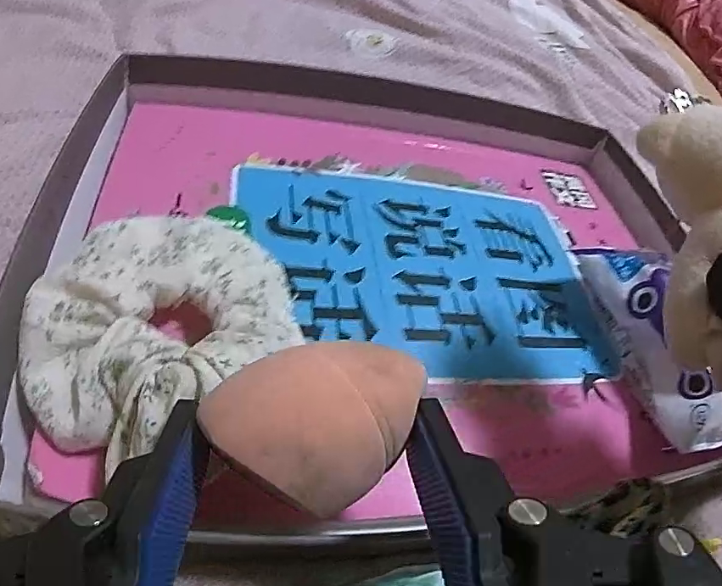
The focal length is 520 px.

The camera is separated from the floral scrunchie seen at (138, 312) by 0.134 meters.
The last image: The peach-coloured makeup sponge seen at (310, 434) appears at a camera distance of 0.099 meters.
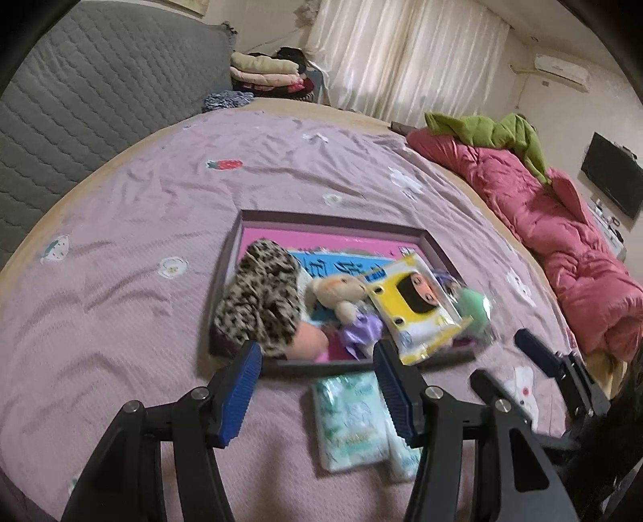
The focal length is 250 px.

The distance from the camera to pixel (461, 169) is 0.846 meters.
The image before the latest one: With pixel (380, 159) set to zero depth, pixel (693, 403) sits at -0.094 meters.
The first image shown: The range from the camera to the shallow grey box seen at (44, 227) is 0.154 meters.
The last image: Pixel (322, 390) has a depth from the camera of 0.177 meters.
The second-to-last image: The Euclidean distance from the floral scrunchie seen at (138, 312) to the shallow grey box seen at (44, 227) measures 0.058 meters.
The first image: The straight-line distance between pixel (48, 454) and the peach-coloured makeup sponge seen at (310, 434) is 0.081 meters.
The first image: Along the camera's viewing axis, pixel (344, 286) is 0.201 meters out.
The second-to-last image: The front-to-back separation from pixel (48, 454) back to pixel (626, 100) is 0.285 meters.
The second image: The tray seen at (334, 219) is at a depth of 0.356 meters.
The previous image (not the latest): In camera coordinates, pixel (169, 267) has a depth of 0.144 meters.
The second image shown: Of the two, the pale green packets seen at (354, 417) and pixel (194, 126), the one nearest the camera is the pale green packets seen at (354, 417).
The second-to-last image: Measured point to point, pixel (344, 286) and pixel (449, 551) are 0.129 meters apart.
